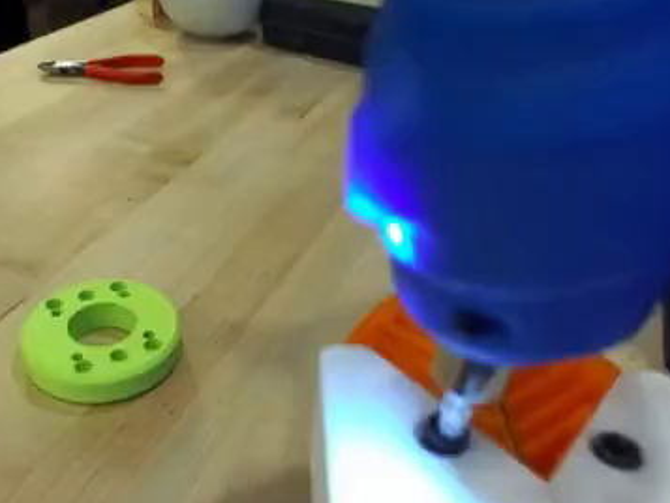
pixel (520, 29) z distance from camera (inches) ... 3.0
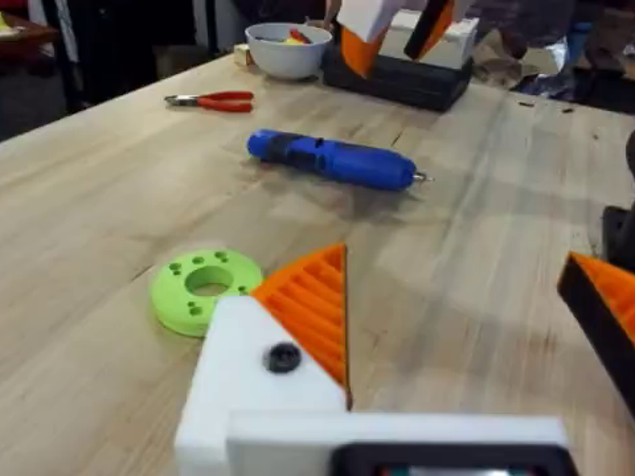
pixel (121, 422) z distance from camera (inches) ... 12.2
